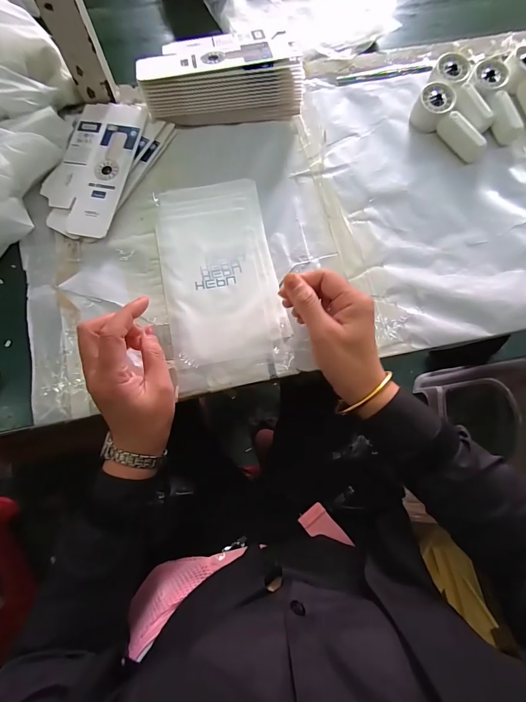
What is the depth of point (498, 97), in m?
0.441
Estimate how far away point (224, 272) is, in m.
0.402
